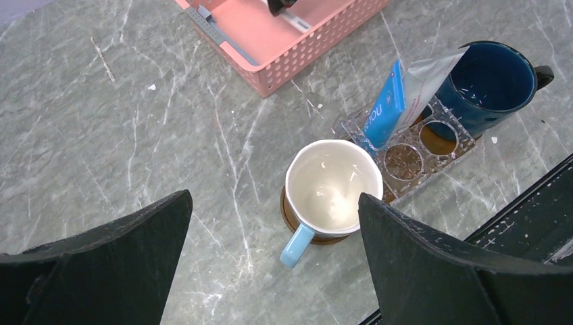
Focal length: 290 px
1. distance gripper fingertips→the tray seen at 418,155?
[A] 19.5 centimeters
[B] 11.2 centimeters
A
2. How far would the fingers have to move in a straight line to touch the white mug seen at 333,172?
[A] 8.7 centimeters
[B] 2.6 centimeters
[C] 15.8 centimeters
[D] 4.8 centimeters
C
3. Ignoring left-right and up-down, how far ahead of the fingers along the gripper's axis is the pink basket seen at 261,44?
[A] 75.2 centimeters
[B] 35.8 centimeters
B
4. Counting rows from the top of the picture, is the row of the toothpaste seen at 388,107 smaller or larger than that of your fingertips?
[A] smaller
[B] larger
A
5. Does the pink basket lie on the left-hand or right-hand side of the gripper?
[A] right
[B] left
B
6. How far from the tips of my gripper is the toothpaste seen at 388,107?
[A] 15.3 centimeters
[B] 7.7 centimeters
A
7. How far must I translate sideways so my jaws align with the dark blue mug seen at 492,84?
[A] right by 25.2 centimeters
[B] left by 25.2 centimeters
A
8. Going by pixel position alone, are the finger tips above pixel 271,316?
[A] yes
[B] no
A
